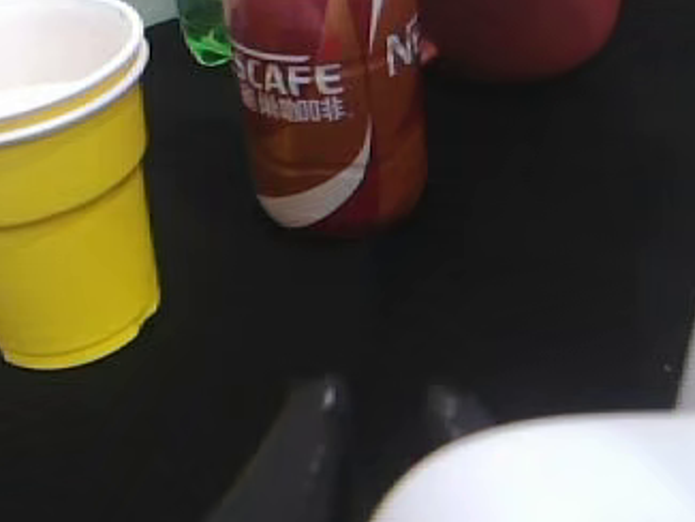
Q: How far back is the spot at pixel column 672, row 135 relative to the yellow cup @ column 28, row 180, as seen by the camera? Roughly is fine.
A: Looks like 10 centimeters.
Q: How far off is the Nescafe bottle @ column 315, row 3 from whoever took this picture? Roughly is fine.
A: The Nescafe bottle @ column 315, row 3 sits about 27 centimeters away.
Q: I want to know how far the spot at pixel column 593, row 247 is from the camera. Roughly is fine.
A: Estimated at 30 centimeters.
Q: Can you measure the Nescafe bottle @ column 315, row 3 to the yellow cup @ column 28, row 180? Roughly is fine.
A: My estimate is 9 centimeters.
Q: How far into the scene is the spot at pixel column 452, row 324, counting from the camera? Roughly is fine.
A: The camera is 27 centimeters from the spot at pixel column 452, row 324.
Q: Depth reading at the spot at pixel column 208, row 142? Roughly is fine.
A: I'd say 36 centimeters.
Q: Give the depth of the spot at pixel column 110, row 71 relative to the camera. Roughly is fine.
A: I'd estimate 24 centimeters.
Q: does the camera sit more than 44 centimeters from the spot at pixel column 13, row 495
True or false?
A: False.
